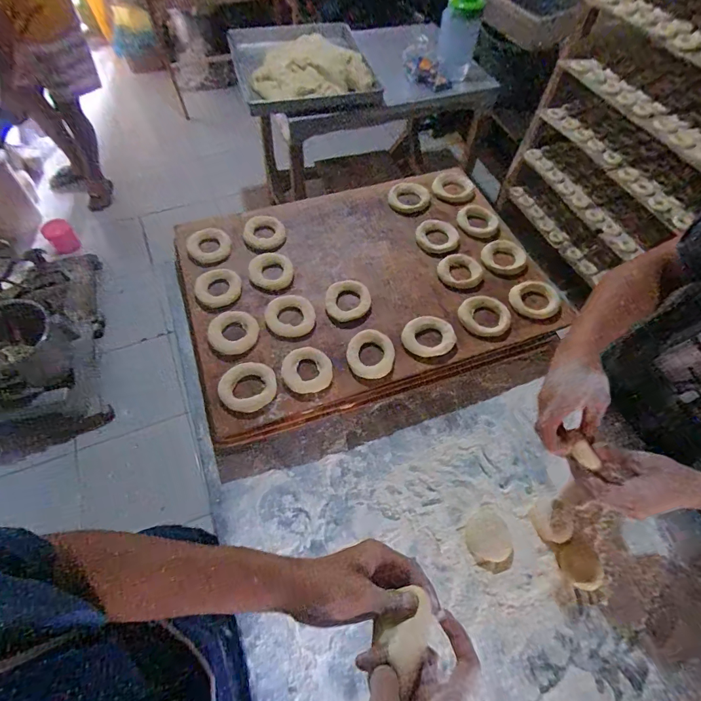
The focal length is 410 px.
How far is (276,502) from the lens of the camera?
1.832 ft

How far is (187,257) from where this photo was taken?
2.325ft

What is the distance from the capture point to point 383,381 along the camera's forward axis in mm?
602

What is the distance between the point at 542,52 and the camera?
158.6cm

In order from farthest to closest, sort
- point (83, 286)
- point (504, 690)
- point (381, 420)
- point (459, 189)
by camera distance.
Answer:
point (83, 286)
point (459, 189)
point (381, 420)
point (504, 690)

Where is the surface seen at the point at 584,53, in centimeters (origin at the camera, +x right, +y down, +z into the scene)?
(84.7, -107.8, 147.0)

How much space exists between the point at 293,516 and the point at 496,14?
1.881 meters

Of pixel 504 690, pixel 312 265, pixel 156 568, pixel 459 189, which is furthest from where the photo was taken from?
pixel 459 189

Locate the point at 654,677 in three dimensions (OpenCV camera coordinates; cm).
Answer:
(35.4, 38.0, 47.1)

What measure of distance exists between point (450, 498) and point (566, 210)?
1538 millimetres

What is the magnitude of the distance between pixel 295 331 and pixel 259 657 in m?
0.423

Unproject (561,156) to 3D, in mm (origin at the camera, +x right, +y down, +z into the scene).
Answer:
(836, -769, 1604)

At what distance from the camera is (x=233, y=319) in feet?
2.074

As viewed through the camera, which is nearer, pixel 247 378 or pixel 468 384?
pixel 247 378

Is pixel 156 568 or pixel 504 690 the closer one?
pixel 156 568

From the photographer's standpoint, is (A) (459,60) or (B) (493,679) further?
(A) (459,60)

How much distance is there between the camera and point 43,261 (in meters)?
2.009

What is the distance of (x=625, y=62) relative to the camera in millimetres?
1461

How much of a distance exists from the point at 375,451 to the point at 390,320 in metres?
0.207

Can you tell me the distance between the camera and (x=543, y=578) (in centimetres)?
51.5

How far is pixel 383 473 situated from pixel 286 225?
472mm

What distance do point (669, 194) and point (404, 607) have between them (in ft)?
5.389

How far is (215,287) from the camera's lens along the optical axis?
0.675 m
